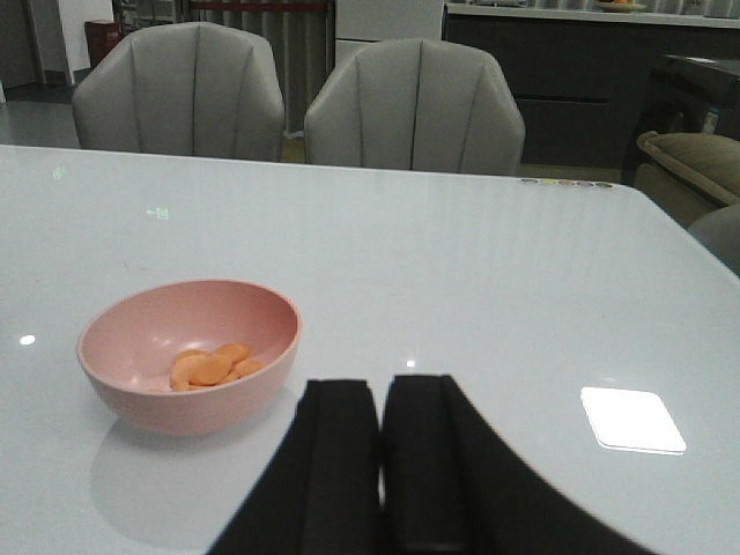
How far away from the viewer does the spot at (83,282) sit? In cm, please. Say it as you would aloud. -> Fifty-three centimetres
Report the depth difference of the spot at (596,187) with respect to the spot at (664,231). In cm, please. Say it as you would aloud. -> Fifteen centimetres
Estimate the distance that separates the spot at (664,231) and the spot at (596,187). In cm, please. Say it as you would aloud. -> Seventeen centimetres
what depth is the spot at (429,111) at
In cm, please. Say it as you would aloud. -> One hundred twenty-eight centimetres
